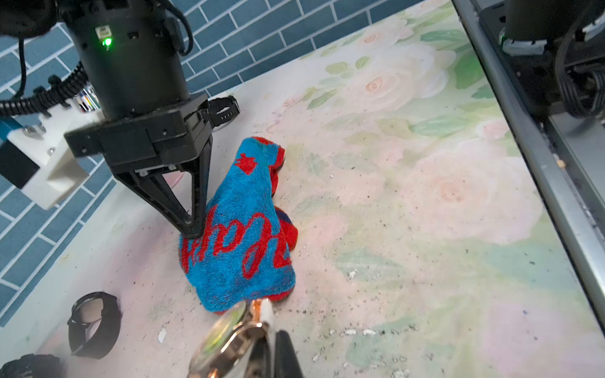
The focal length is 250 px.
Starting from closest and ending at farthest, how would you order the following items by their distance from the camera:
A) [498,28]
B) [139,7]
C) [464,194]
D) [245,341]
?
[245,341] < [139,7] < [464,194] < [498,28]

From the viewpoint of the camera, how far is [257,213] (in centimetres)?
20.5

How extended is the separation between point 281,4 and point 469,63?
408 mm

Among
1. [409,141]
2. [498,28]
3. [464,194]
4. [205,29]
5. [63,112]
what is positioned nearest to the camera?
[63,112]

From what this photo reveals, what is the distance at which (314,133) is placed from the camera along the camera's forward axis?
33.8 cm

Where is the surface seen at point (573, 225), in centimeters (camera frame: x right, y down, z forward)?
(16.0, 2.0, 17.3)

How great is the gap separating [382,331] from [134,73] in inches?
8.15

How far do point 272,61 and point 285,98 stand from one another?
0.25 meters

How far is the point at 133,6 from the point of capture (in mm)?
124

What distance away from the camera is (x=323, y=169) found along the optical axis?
0.944 ft

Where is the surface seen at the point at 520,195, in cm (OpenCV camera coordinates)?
(14.8, 0.4, 19.5)

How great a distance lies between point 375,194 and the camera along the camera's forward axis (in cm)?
24.0

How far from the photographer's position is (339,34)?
567 mm

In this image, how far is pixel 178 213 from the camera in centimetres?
18.1

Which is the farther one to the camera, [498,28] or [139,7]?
[498,28]

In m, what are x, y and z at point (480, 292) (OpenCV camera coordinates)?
(0.105, 0.058, 0.165)

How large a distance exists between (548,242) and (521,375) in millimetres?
75

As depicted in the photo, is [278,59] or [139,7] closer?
[139,7]

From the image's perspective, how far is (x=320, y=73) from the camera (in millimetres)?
450

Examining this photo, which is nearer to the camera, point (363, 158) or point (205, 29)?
point (363, 158)

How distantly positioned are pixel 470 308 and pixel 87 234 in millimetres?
571

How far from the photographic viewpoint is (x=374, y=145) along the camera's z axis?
28.0 cm

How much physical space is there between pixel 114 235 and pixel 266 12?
20.56 inches
